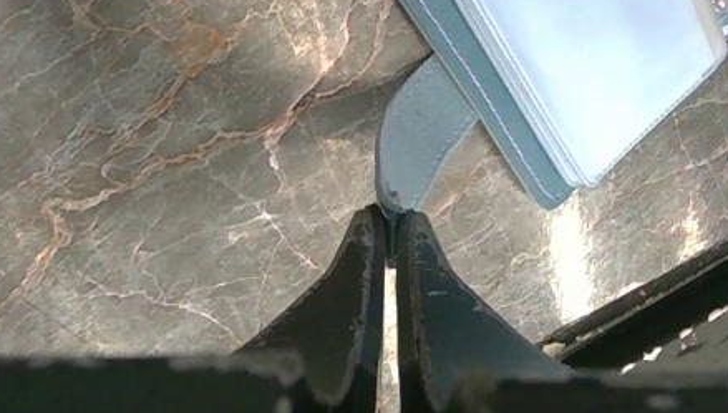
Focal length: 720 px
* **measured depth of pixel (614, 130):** 7.3 inches
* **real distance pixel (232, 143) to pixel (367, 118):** 1.3 inches
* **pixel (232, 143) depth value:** 6.4 inches
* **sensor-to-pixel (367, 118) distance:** 6.8 inches
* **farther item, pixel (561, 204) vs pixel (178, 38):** pixel (561, 204)
